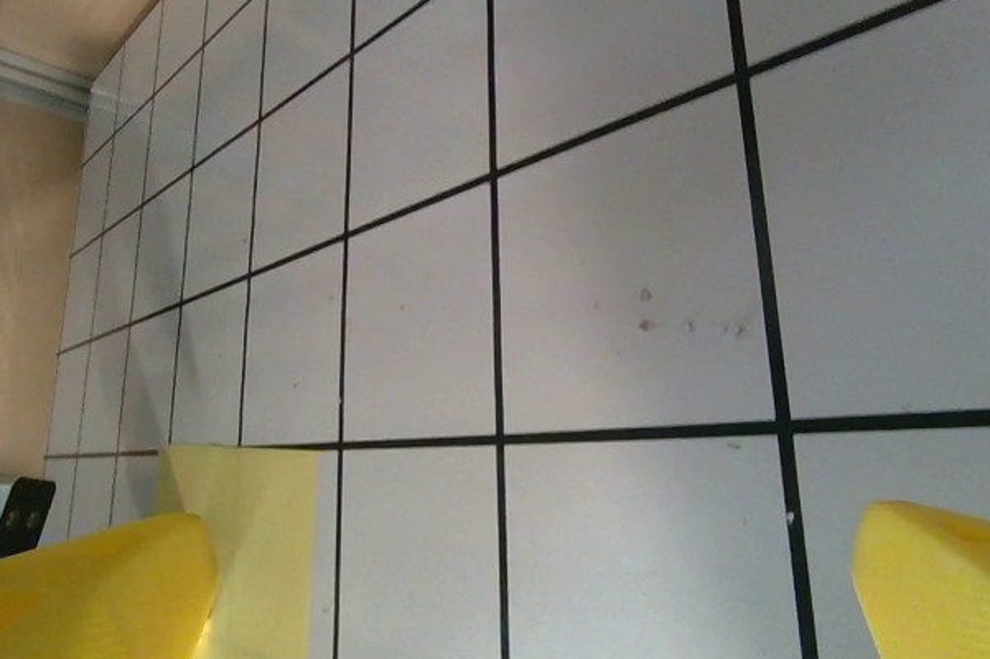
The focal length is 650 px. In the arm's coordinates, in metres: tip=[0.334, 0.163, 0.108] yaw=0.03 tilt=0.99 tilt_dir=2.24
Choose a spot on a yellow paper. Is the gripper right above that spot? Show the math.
Yellow paper: pixel (252, 495)
Going straight down, the gripper lands at: (787, 514)
Gap right in the image: about -0.278 m
Gap up in the image: about 0.005 m
Image right, in the arm's axes = (cos(yaw), sin(yaw)) = (cos(0.03), sin(0.03)) = (1.000, 0.030)
Image up, in the arm's axes = (-sin(yaw), cos(yaw)) = (-0.030, 1.000)
Move = gap right * image right + gap up * image up = -0.278 * (1.000, 0.030) + 0.005 * (-0.030, 1.000) = (-0.278, -0.003) m
Goal = tip + move = (0.334, 0.163) + (-0.278, -0.003) = (0.056, 0.160) m
Distance to move = sqrt((-0.278)^2 + (-0.003)^2) = 0.278 m
Lined up (within 0.02 m)? 0.278 >= 0.02, so no
